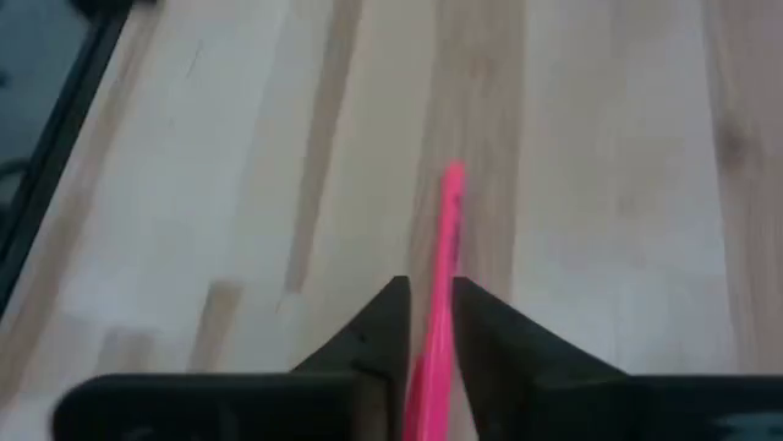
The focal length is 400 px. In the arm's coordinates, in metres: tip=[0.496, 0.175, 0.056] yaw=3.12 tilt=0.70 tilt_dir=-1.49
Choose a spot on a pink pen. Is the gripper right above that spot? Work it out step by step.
Pink pen: pixel (437, 288)
Going straight down, the gripper lands at: (431, 316)
Offset right in the picture ≈ 0.003 m
Offset up in the picture ≈ 0.012 m
Picture right, in the arm's axes = (cos(yaw), sin(yaw)) = (cos(3.12), sin(3.12)) = (-1.000, 0.022)
Picture up, in the arm's axes = (-sin(yaw), cos(yaw)) = (-0.022, -1.000)
Move = offset right × picture right + offset up × picture up = 0.003 × (-1.000, 0.022) + 0.012 × (-0.022, -1.000) = (-0.003, -0.012) m
New position = tip + move = (0.496, 0.175) + (-0.003, -0.012) = (0.493, 0.163) m
Length of the move = √((-0.003)² + (-0.012)²) = 0.012 m
Lined up (within 0.02 m)? 0.012 < 0.02, so yes
